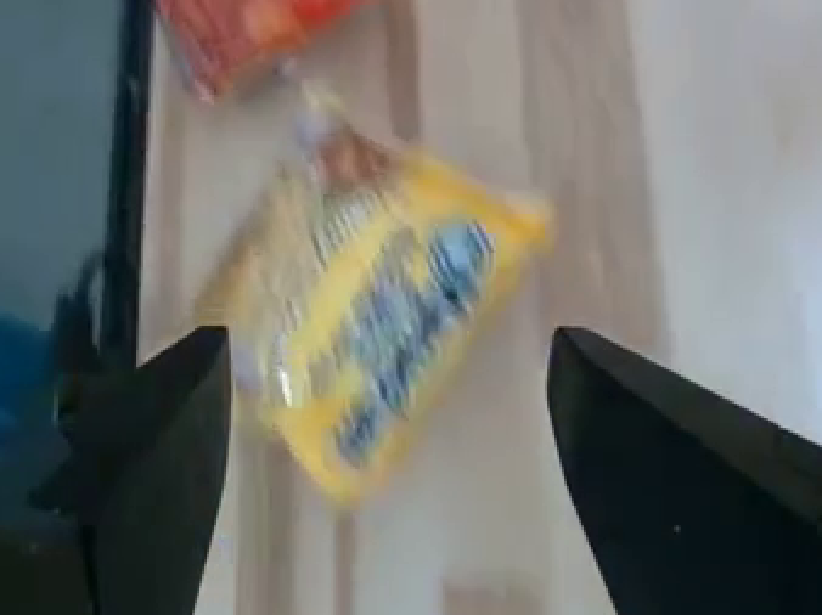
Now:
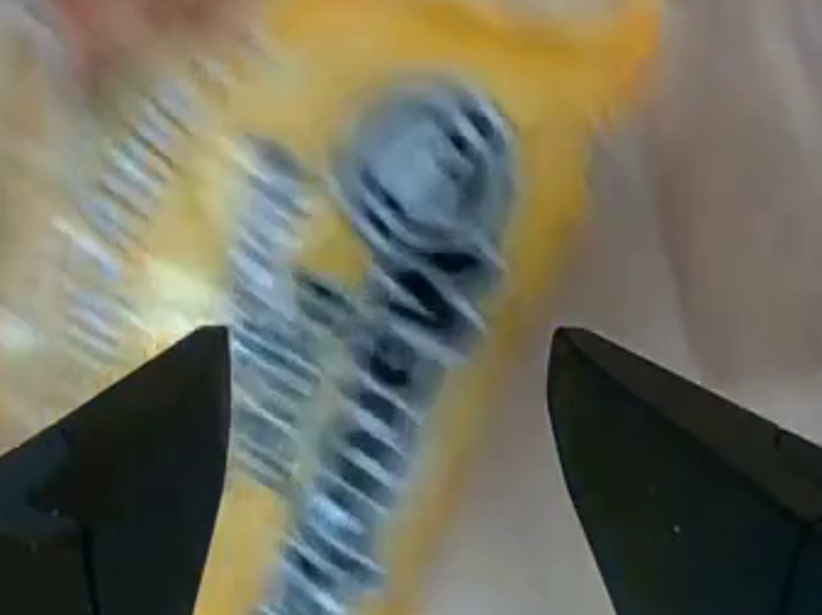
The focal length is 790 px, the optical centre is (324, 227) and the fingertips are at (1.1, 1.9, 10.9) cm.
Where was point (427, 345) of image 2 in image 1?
[448, 319]
